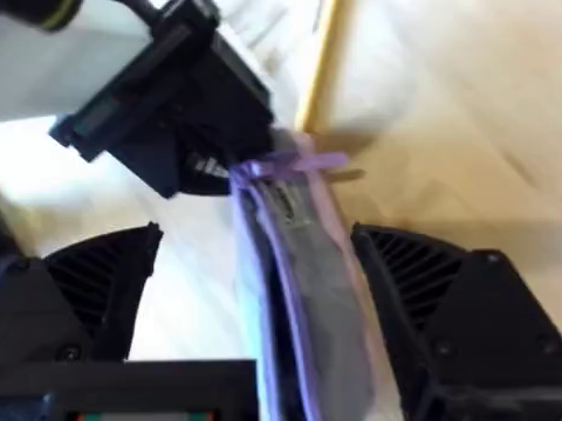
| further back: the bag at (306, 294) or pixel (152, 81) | the bag at (306, 294) |
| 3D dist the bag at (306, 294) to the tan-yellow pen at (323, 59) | 7.5 inches |
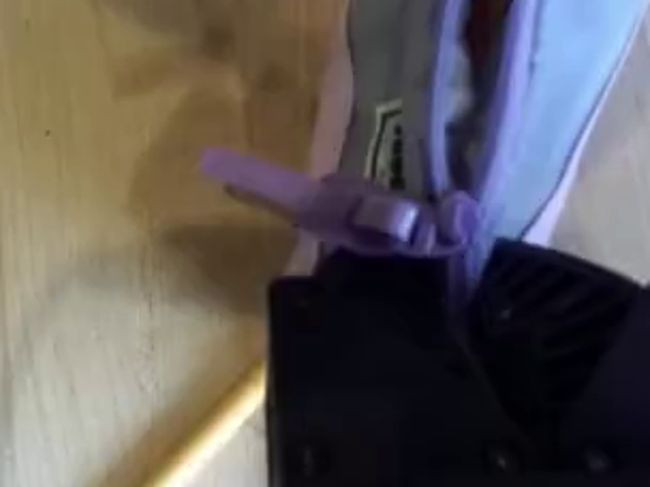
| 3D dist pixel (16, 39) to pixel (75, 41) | 0.9 inches |
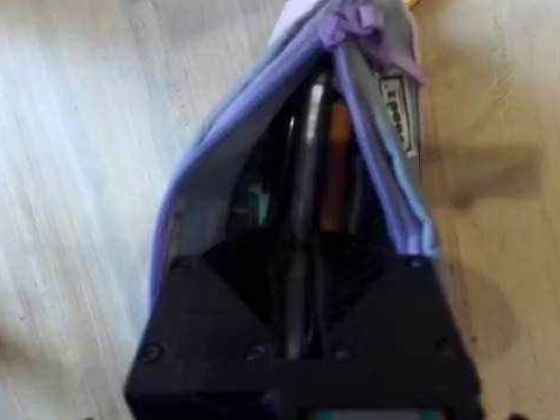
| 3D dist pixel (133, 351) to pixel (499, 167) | 9.8 inches |
